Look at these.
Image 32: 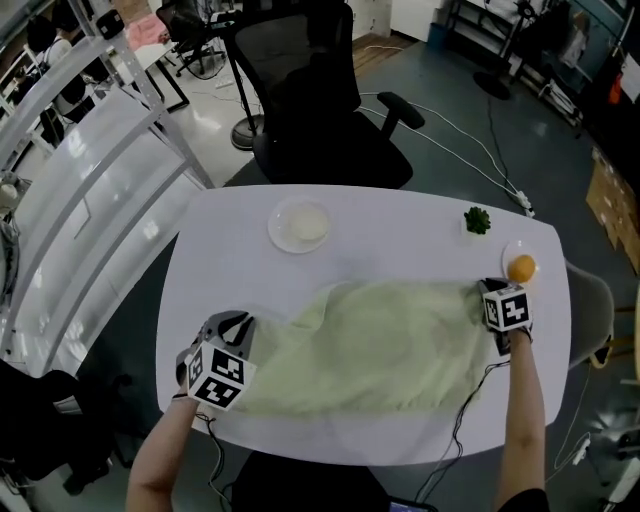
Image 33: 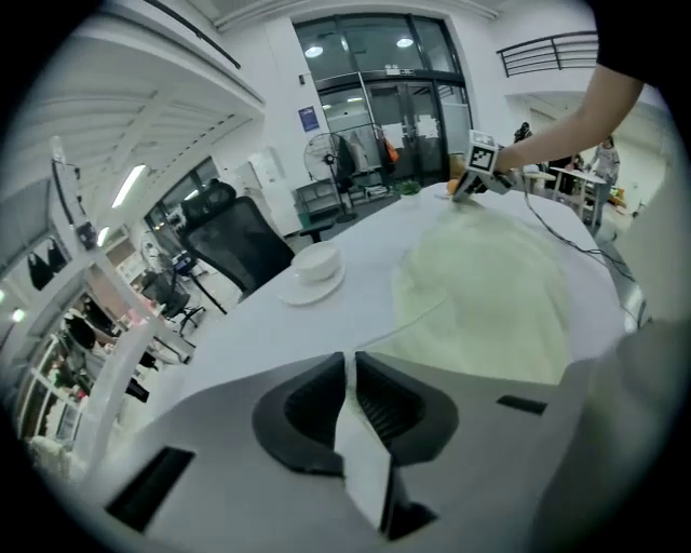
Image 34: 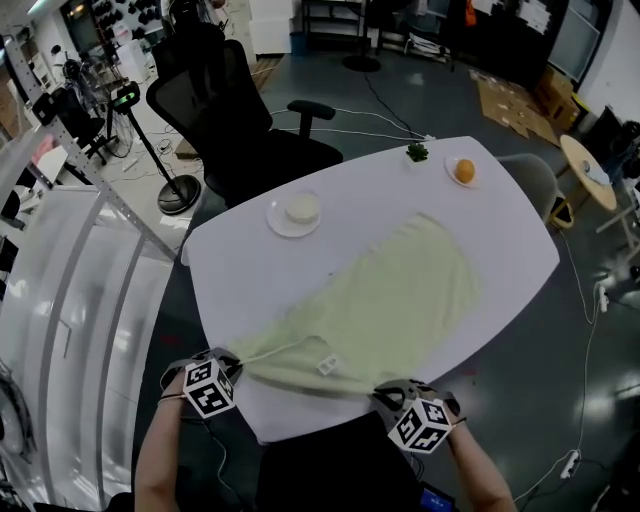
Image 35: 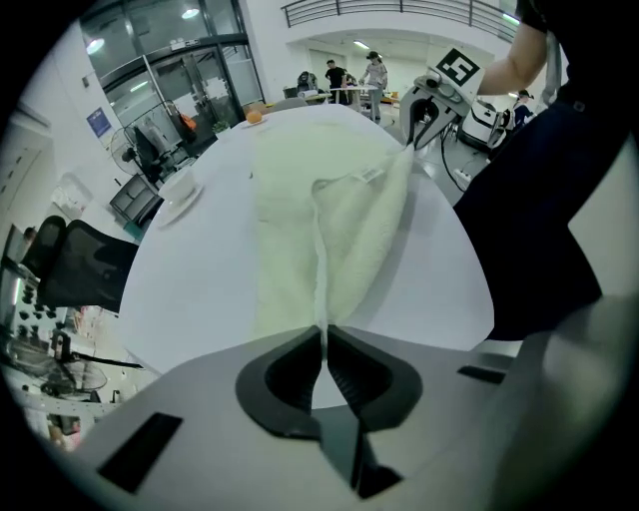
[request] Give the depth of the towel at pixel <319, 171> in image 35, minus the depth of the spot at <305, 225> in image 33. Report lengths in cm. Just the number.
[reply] -275.7
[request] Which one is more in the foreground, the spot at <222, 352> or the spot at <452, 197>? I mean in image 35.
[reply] spot at <222, 352>
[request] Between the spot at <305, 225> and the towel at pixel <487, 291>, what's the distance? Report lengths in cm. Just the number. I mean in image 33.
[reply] 313.4
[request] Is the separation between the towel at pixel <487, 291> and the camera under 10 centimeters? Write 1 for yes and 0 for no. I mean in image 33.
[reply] 0
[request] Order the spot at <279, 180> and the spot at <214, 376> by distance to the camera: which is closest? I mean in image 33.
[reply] spot at <214, 376>
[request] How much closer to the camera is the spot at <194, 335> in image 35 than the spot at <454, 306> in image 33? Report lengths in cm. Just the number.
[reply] 7.2
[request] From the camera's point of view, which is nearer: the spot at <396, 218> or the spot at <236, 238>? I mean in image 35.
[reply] spot at <396, 218>
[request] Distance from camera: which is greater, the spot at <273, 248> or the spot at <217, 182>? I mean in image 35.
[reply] spot at <217, 182>
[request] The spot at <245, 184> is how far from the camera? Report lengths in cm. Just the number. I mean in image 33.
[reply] 246.6
